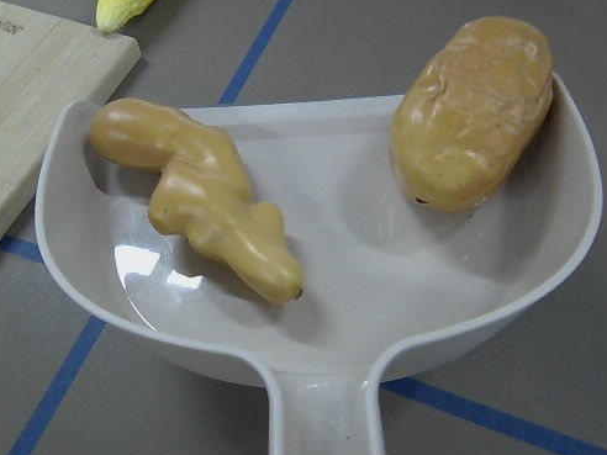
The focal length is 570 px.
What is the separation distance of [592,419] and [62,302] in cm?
27.9

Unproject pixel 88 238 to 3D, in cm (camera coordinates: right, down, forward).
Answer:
(-9.1, 0.5, 24.0)

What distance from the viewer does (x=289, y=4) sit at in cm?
44.3

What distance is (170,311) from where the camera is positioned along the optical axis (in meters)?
0.240

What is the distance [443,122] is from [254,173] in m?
0.090

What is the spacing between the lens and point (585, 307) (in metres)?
0.303

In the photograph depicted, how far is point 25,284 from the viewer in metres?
0.322

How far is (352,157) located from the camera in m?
0.275

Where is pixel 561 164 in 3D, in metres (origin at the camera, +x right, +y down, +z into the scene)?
(0.104, -0.025, 0.235)

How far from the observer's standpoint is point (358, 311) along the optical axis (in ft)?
0.792

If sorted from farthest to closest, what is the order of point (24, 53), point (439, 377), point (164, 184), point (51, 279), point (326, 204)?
point (24, 53)
point (51, 279)
point (439, 377)
point (326, 204)
point (164, 184)

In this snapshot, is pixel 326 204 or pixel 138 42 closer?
pixel 326 204

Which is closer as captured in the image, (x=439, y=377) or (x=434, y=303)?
(x=434, y=303)

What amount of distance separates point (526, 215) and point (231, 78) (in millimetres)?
237

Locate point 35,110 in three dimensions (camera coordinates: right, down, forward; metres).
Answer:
(-0.176, -0.077, 0.372)

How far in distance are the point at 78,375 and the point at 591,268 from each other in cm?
27.9

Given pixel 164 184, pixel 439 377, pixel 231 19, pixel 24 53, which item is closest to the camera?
pixel 164 184

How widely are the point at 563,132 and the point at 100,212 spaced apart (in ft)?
0.656

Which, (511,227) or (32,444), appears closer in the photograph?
(511,227)

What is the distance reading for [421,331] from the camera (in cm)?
23.3

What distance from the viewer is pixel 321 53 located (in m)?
0.413

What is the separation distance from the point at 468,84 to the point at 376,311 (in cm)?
10.1

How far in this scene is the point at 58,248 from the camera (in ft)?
0.692
